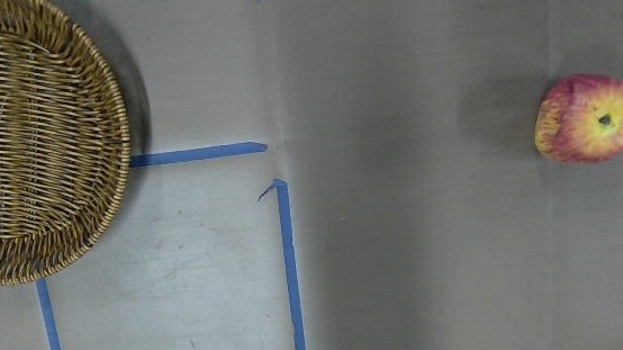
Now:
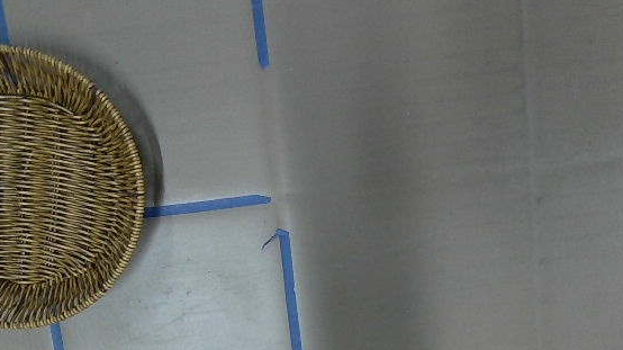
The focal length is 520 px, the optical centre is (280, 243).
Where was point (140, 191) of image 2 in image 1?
[124, 138]
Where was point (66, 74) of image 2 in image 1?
[39, 7]
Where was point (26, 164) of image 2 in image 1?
[1, 109]
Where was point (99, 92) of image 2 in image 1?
[76, 27]
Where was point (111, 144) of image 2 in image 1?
[93, 86]
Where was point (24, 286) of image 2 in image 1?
[5, 240]
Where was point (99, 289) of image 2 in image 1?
[84, 244]
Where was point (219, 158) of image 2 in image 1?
[211, 101]
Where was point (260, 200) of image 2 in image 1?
[255, 148]
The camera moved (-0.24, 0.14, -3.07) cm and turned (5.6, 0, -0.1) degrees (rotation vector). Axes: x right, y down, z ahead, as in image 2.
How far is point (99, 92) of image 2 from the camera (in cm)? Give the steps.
In image 1: (76, 27)
Lens distortion: small
With the camera's turn undone = (76, 27) rotated by (-5.6, 0, 0.1) degrees = (83, 84)
Parallax in x = 83 - 99 = -16 px
Pixels from centre = 83 - 280 = -197 px
Depth = (focal length · move right - pixels from centre · move ahead) / parallax = (520 · (-0.24) - (-197) · (-3.07)) / (-16) = (-124.8 - 604.79) / (-16) = -729.59 / (-16) = 45.6 cm
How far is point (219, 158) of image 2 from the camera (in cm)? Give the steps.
In image 1: (211, 101)
Lens distortion: small
With the camera's turn undone = (211, 101) rotated by (-5.6, 0, 0.1) degrees = (213, 154)
Parallax in x = 213 - 219 = -6 px, too small to triangulate
Depth by eye ≈ 48.9 cm
